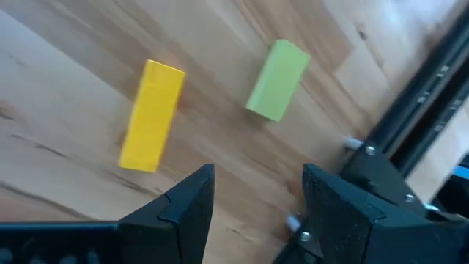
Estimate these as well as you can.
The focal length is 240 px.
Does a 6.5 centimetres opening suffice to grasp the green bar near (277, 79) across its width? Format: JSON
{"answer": true}

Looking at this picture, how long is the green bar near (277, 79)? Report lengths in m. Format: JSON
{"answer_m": 0.063}

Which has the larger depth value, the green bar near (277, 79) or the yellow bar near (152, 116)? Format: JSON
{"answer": "green bar"}

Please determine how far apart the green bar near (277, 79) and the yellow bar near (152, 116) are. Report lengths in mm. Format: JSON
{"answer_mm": 100}

